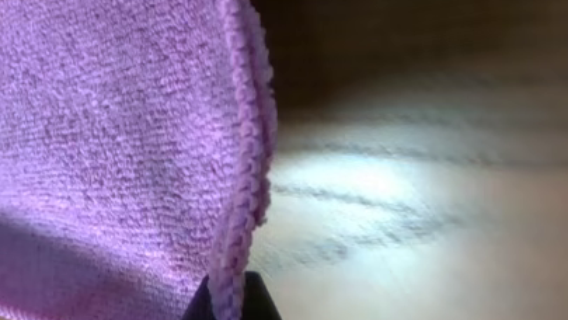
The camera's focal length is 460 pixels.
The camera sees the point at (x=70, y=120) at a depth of 13.5 centimetres.
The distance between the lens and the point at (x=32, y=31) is 12.9 centimetres.
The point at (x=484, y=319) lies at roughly 13.1 centimetres from the camera.
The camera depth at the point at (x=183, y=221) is 13.1 centimetres.
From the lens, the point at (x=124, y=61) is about 12.2 centimetres away.
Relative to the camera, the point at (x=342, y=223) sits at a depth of 13.1 centimetres.
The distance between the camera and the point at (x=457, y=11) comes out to 9.7 centimetres.
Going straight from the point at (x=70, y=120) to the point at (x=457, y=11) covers 11.1 centimetres.
